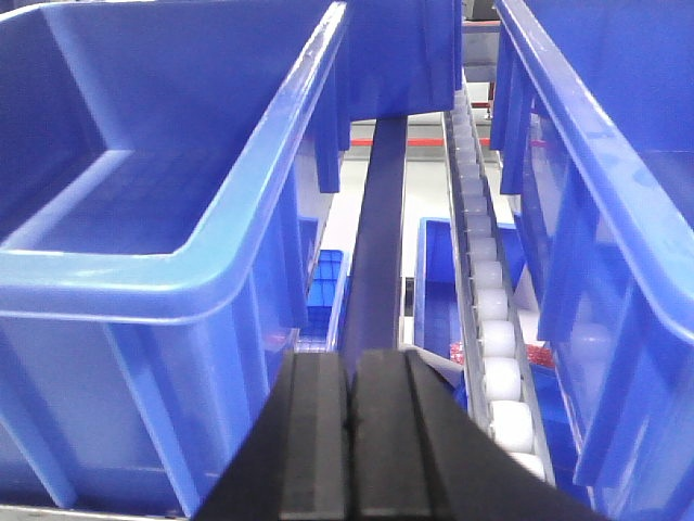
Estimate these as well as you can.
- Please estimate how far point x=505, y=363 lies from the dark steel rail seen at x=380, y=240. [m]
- That's roughly 0.145m.
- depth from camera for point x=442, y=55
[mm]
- It's about 618mm away.
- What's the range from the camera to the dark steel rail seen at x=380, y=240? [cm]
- It's 45.4cm away.
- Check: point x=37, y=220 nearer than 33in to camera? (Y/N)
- Y
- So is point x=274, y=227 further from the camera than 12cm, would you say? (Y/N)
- Y
